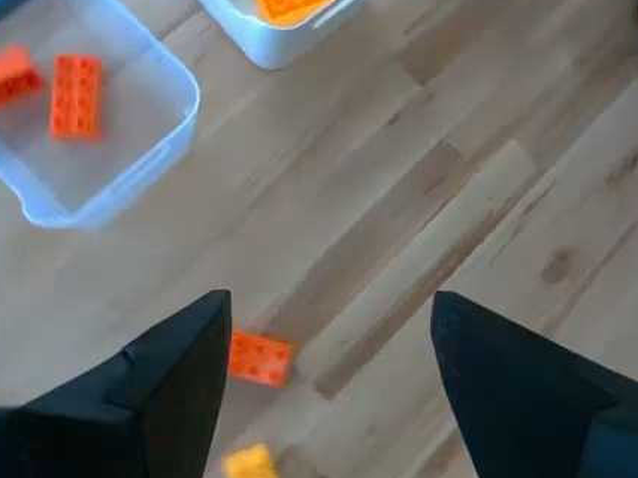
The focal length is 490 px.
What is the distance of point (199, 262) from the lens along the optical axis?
37.1 cm

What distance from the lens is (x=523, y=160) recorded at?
0.434 meters

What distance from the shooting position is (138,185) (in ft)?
1.176

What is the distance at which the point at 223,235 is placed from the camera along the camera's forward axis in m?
0.377

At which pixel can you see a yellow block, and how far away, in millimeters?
(248, 471), 351 millimeters

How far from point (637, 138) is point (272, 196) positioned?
0.345 metres

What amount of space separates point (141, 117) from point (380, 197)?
20.5cm

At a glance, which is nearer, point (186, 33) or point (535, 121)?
point (186, 33)

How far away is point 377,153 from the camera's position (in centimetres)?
41.0

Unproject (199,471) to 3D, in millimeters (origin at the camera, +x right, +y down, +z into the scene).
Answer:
(-21, 40, 82)

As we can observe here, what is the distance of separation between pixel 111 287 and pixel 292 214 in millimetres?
149

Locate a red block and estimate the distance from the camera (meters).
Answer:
(260,357), 0.354 meters

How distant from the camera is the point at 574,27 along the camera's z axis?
462 mm

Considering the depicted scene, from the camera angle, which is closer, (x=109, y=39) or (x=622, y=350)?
(x=109, y=39)

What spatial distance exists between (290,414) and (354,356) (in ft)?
0.217

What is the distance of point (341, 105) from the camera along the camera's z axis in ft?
1.347

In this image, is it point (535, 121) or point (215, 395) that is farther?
point (535, 121)

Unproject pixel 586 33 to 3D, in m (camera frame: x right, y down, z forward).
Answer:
(0.253, -0.195, 0.464)

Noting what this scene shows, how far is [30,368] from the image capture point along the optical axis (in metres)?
0.340
